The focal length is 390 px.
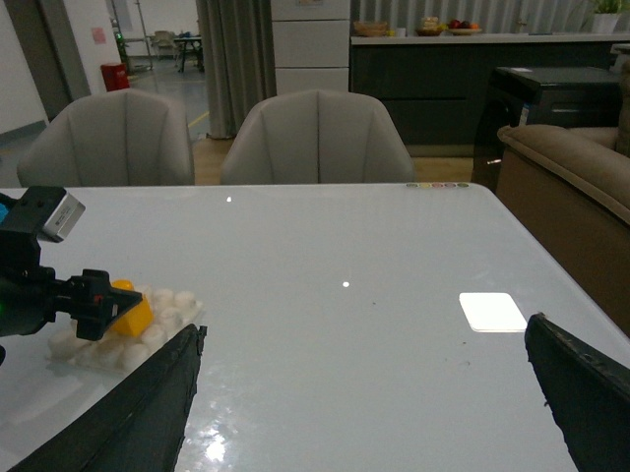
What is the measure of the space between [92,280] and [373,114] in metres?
0.778

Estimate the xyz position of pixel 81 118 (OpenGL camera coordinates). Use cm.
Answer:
(-60.7, 31.7, -100.6)

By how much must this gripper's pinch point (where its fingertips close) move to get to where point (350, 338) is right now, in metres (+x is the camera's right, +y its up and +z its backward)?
(0.035, -0.096, -0.371)

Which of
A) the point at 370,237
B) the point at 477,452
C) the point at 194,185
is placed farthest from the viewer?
the point at 194,185

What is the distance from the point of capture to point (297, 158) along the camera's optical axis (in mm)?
988

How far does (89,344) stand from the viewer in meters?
0.419

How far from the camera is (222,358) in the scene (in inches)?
17.46

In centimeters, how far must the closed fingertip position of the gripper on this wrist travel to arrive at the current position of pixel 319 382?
34.1

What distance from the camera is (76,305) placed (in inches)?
14.05

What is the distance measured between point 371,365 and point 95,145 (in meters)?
0.939

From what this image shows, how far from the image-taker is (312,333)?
47.8 cm

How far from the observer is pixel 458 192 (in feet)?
2.777

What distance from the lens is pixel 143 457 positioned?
7.3 centimetres

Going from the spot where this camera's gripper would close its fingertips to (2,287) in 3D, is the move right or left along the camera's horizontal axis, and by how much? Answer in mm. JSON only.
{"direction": "left", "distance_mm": 246}

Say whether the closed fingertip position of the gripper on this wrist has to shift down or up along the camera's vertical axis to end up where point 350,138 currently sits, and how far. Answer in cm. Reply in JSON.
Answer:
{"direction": "up", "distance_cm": 27.6}

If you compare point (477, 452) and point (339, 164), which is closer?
point (477, 452)

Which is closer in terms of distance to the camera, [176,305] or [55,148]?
[176,305]

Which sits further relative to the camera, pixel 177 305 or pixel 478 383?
pixel 177 305

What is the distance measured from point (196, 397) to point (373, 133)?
2.449 feet

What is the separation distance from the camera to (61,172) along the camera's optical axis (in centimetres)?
102.8

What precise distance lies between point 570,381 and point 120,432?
0.089 meters

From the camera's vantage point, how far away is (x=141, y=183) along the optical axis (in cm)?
100.7

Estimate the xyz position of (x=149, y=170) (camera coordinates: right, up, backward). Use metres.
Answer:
(-0.421, 0.178, -0.988)

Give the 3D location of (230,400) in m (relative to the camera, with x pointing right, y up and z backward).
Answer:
(-0.086, -0.162, -0.395)

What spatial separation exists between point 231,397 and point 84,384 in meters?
0.161

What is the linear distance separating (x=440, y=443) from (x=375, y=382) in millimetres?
87

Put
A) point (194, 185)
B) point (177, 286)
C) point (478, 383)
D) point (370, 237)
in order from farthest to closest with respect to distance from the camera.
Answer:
1. point (194, 185)
2. point (370, 237)
3. point (177, 286)
4. point (478, 383)
